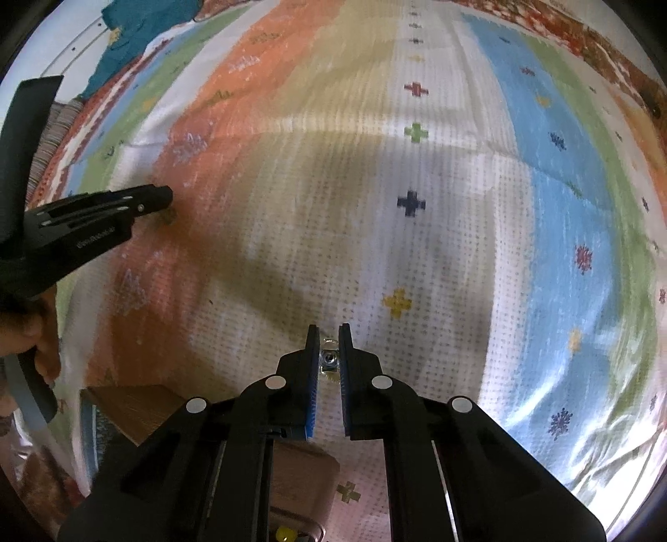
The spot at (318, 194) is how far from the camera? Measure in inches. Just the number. 6.0
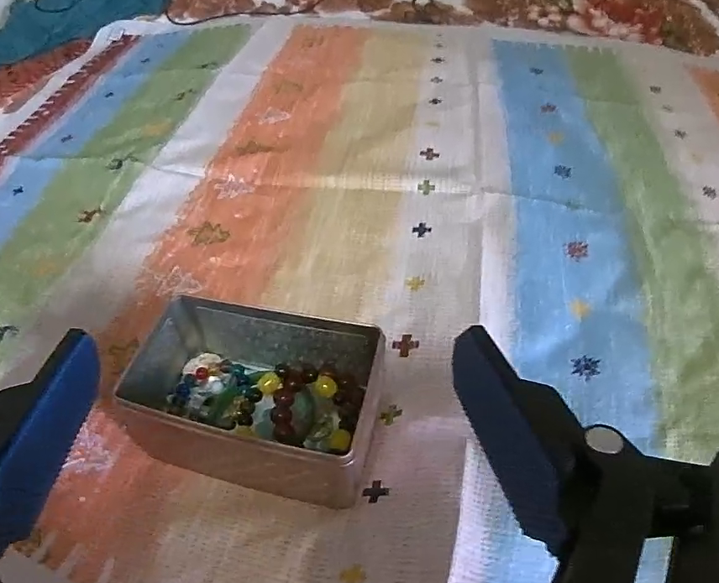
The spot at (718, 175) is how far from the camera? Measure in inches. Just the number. 19.2
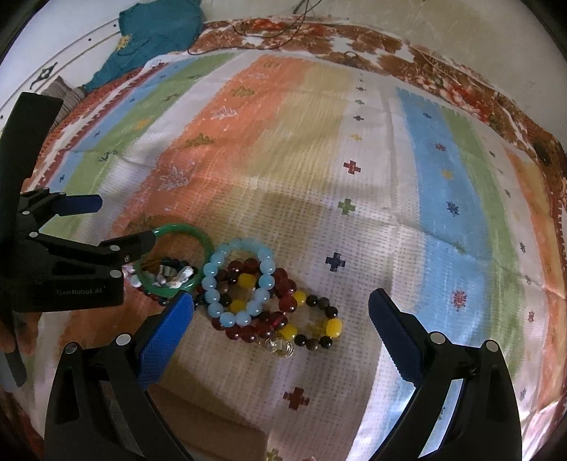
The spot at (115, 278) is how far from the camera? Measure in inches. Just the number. 3.5
